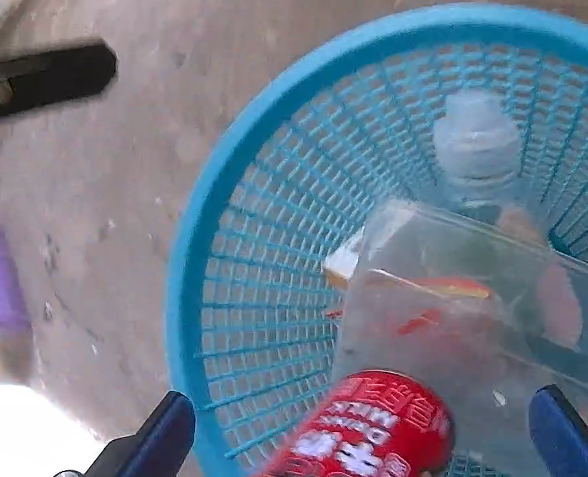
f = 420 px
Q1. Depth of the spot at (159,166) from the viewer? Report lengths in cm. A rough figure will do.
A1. 48 centimetres

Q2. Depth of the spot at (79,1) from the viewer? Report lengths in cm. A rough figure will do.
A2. 75 centimetres

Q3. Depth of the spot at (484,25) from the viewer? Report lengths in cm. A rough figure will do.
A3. 13 centimetres

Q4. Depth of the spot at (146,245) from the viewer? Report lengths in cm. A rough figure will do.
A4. 47 centimetres

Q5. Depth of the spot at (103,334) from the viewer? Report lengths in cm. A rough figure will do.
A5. 50 centimetres

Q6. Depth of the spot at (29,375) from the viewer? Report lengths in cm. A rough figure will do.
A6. 60 centimetres

